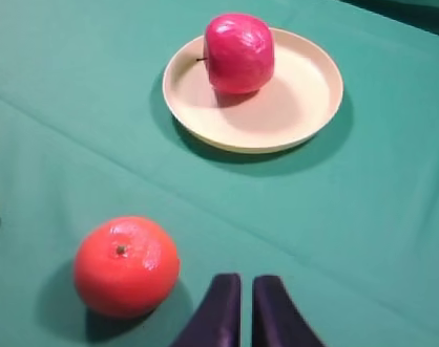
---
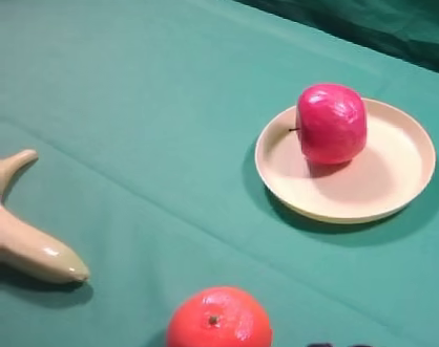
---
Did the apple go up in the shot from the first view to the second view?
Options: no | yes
no

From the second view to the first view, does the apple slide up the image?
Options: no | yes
yes

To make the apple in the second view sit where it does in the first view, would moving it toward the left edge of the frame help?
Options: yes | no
yes

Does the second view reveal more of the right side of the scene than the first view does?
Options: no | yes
no

